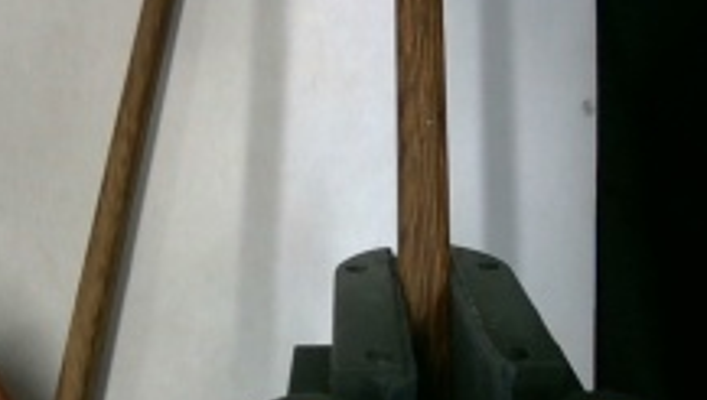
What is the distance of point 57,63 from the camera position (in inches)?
6.58

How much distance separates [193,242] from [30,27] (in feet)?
0.213

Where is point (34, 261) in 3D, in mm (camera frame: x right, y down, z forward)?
(-72, 14, 158)

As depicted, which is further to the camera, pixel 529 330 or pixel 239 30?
pixel 239 30

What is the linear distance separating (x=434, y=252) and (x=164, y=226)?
8.2 centimetres

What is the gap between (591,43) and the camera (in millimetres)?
162

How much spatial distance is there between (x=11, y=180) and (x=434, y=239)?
0.111m

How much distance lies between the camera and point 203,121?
0.163 m

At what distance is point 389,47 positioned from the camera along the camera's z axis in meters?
0.164

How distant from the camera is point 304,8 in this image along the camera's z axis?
0.167 m

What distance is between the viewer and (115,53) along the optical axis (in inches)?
6.57

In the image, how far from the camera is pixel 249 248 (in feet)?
0.513

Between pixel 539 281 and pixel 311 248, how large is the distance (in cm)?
5.0

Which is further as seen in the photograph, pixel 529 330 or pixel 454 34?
pixel 454 34

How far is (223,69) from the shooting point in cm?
16.5

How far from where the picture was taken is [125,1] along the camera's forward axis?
0.169 m

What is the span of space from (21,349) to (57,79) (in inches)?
2.45

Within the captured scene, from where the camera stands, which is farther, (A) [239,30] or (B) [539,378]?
(A) [239,30]

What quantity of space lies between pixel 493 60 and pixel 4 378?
0.130 m

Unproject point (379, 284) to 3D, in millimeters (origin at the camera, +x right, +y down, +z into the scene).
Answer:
(4, 12, 97)

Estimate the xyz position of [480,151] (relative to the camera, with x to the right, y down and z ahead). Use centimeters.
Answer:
(2.8, -1.1, 15.8)
